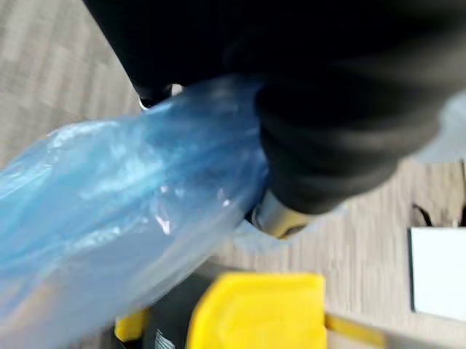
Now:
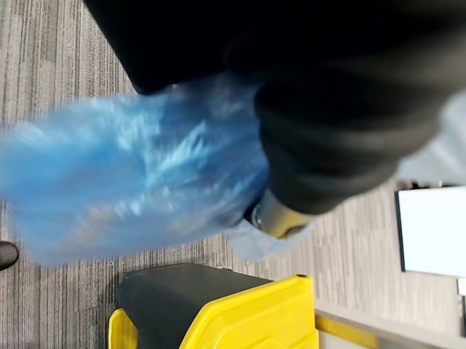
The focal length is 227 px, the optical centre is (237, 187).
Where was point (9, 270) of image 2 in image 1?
hidden
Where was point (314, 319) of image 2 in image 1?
[323, 318]
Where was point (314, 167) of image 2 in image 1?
on the gripper
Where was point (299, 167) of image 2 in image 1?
on the gripper
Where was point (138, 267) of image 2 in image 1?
hidden
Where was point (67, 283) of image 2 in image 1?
hidden
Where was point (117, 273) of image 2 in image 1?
hidden
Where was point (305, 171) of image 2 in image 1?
on the gripper
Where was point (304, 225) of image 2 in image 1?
on the gripper
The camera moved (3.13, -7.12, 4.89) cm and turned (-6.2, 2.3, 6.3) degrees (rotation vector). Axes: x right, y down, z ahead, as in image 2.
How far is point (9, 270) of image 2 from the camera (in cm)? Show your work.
In image 1: hidden, so can't triangulate
Estimated depth ≈ 52.3 cm
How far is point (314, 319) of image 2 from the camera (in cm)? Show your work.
In image 1: (323, 318)
Lens distortion: small
With the camera's turn undone = (323, 318) rotated by (6.2, -2.3, -6.3) degrees = (320, 277)
Shift in y = 277 − 319 = -42 px
Pixels from centre = 277 − 187 = 90 px
Depth = (focal length × move down − pixels from centre × move ahead) / shift = (227 × (-7.12) − 90 × 4.89) / (-42) = (-1616.24 − 440.1) / (-42) = -2056.34 / (-42) = 49.0 cm
